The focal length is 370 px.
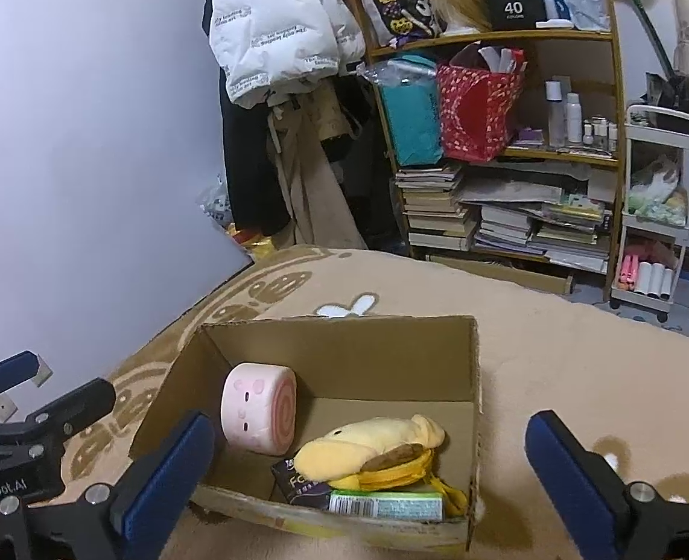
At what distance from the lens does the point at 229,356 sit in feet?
1.141

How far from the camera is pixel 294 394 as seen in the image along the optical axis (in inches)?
12.81

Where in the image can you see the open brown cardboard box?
(471, 388)

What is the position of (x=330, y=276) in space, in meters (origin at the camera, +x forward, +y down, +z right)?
(0.577, -0.006, -0.022)

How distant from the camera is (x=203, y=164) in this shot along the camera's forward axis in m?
1.258

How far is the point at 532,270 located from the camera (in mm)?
1069

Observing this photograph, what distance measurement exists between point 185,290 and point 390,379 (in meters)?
1.205

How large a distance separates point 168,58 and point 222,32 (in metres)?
0.474

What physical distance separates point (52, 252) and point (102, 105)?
0.503 m

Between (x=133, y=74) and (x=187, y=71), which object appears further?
(x=187, y=71)

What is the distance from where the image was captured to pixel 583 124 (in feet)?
2.690

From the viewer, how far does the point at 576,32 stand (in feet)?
1.941

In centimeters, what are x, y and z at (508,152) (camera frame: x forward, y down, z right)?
(88.8, -34.8, 43.3)

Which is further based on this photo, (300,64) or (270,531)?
(300,64)

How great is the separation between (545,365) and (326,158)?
100.9 centimetres

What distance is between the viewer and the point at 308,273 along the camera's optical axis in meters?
0.615

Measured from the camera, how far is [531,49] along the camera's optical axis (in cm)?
81.7

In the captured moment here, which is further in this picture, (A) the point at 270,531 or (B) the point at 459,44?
(B) the point at 459,44
